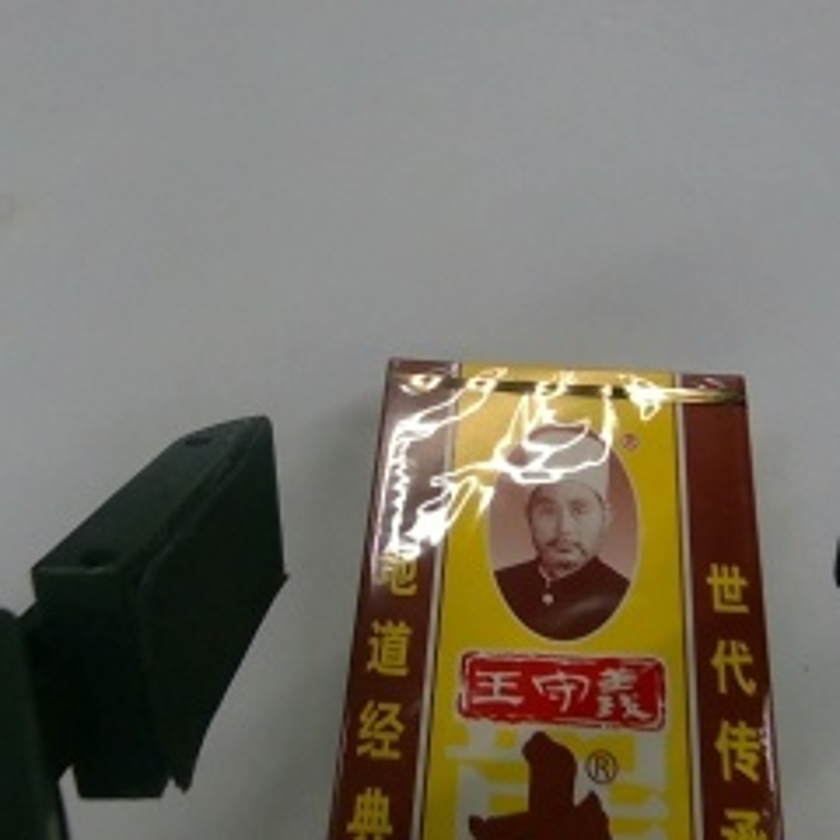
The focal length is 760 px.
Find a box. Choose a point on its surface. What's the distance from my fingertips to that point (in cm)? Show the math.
Where the fingertips would meet: pixel (551, 470), depth ≈ 11.4 cm
Box: pixel (554, 715), depth ≈ 10.3 cm
Ahead = object depth - fingertip depth = 10.3 - 11.4 = -1.1 cm
Right of the fingertips ≈ 0.0 cm
Down from the fingertips ≈ 3.3 cm
Distance = √(ahead² + right² + down²) = √((-1.1)² + 0.0² + 3.3²) = 3.5 cm
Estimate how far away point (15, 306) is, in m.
0.158
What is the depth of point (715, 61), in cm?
18.7
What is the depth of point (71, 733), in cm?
6.7
